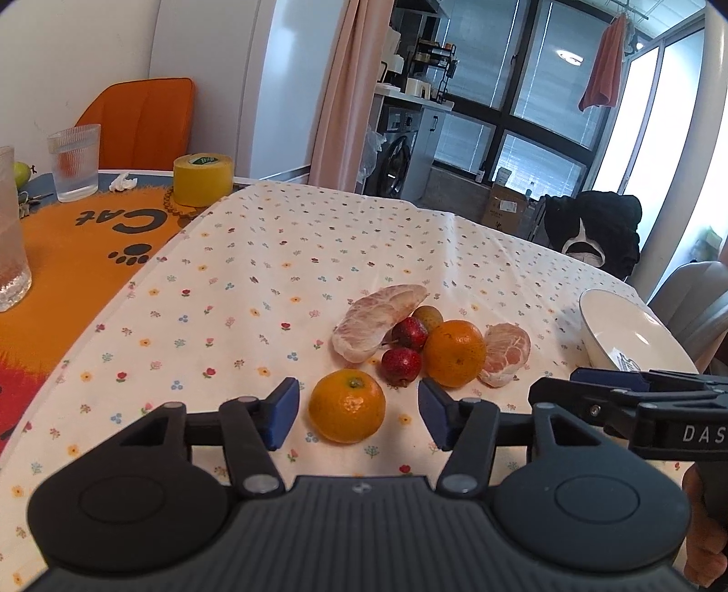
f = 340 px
More than 20 mm wide: is that true of the mandarin? Return a boolean.
True

Which sits further from the lens, the orange chair or the yellow tape roll?
The orange chair.

Tell me the distance from the viewpoint to the orange cat mat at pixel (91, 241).
265 mm.

Say the depth of the long peeled pomelo segment.
221 mm.

Report the point-to-point distance between the yellow tape roll at pixel (202, 178) and the mandarin at pixel (347, 412).
332 mm.

